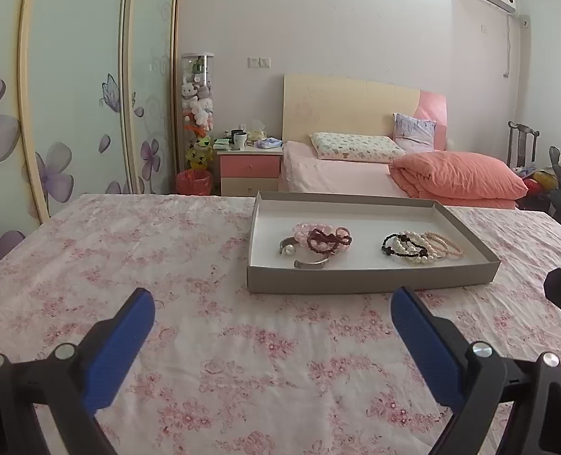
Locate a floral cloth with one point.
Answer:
(191, 280)
